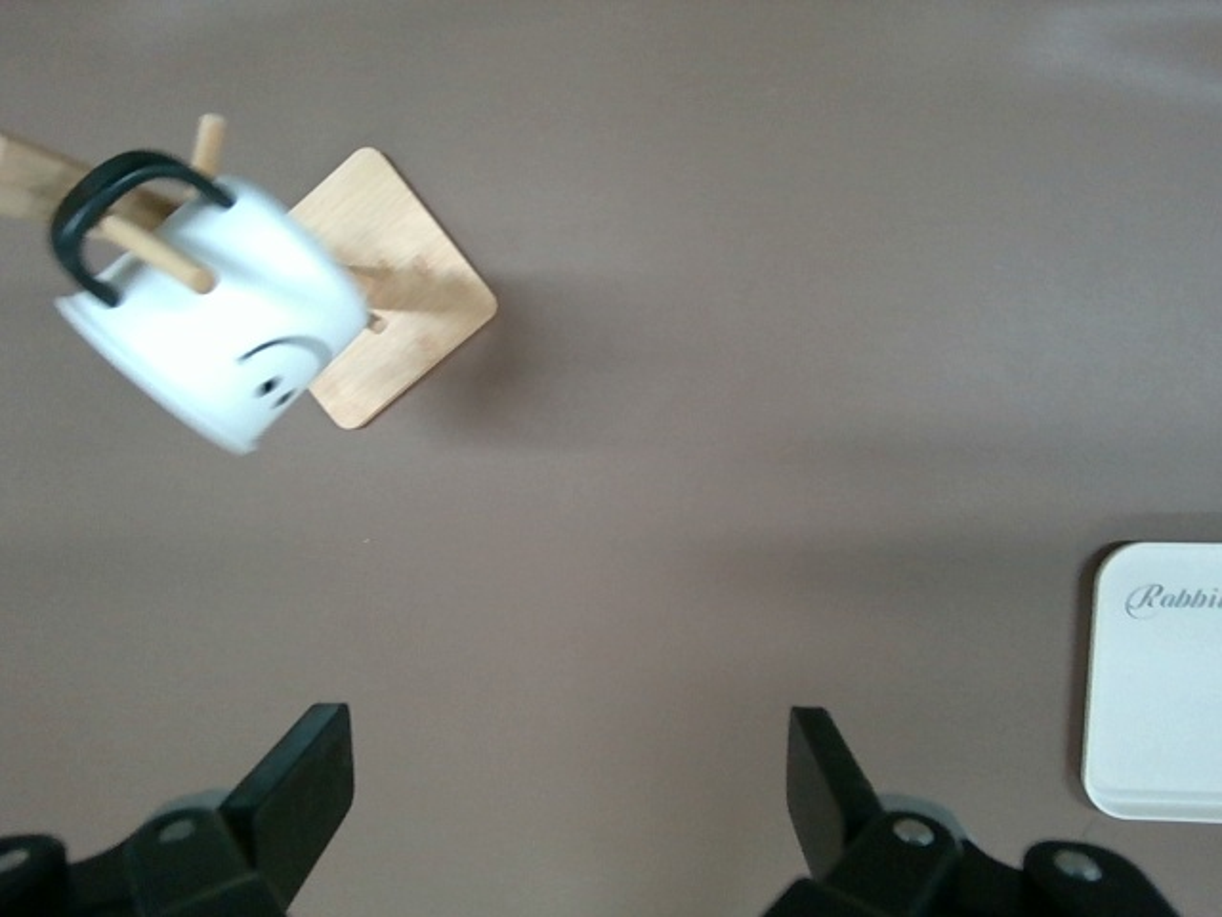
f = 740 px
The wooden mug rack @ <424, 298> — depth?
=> ~22.6 in.
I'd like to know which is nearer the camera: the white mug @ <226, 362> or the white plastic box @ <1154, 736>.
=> The white mug.
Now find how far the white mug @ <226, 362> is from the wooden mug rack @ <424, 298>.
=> ~11.4 in.
